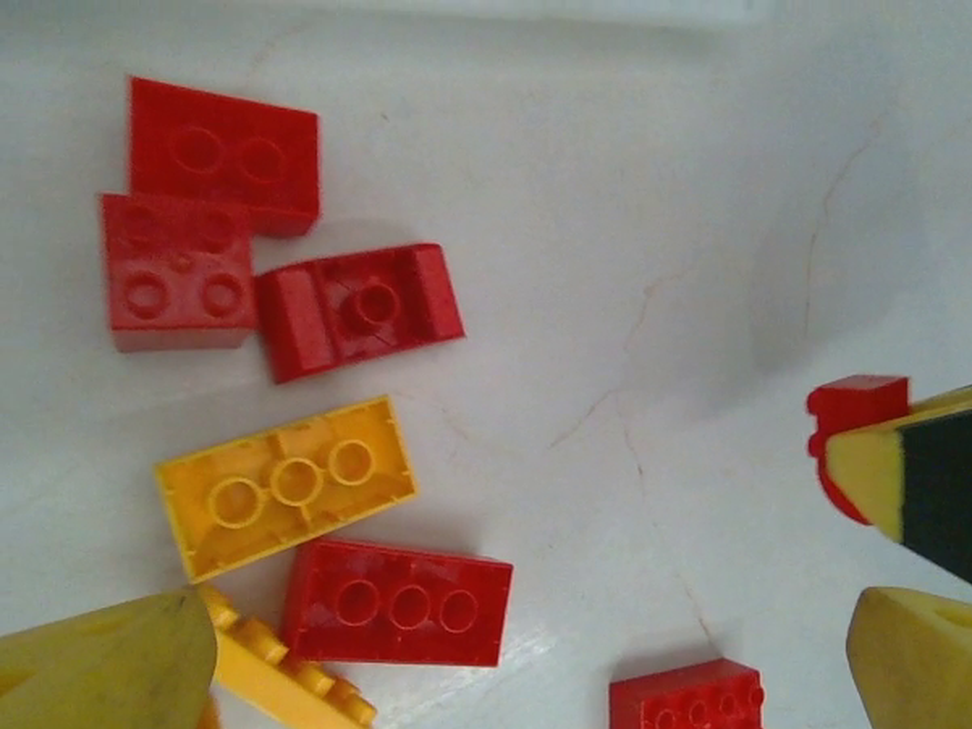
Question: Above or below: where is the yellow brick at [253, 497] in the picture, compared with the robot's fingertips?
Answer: Above

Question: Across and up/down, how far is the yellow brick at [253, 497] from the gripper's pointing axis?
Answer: Left 2.8 inches, then down 1.1 inches

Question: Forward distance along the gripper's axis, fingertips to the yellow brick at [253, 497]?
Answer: 2.7 inches

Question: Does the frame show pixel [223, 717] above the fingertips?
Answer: No

